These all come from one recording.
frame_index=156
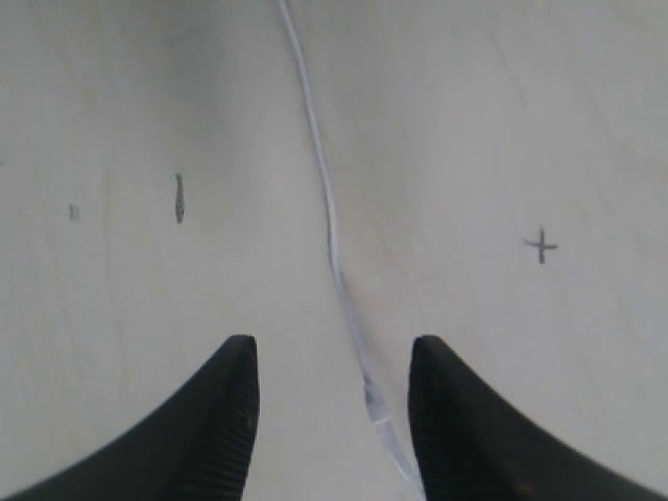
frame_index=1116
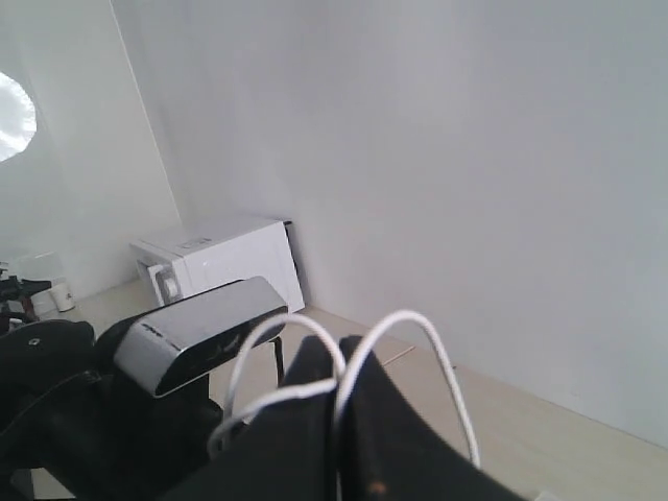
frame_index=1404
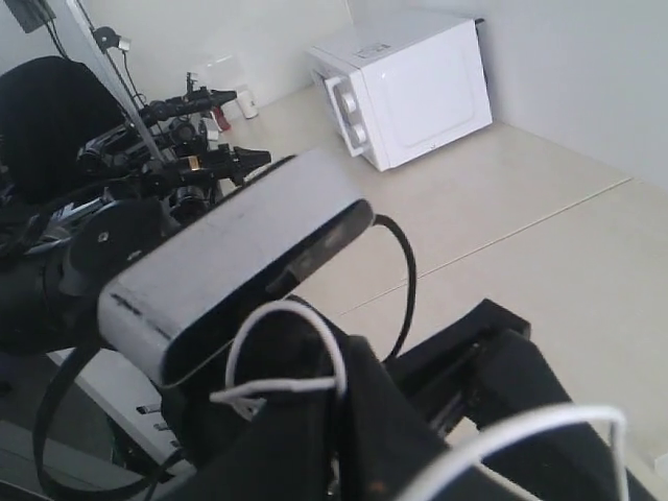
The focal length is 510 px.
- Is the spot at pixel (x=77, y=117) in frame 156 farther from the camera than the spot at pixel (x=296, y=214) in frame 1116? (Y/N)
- N.
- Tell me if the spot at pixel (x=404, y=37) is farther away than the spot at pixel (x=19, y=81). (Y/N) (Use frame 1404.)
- N.
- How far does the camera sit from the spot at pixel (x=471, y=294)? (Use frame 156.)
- Approximately 15.4 cm.
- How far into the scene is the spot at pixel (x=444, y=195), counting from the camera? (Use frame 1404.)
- Approximately 104.6 cm.
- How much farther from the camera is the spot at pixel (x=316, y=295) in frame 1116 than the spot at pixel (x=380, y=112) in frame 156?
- 118.3 cm.
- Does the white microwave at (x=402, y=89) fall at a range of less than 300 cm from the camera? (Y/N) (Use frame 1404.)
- Y.
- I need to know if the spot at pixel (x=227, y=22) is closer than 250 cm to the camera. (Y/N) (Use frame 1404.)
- Y.
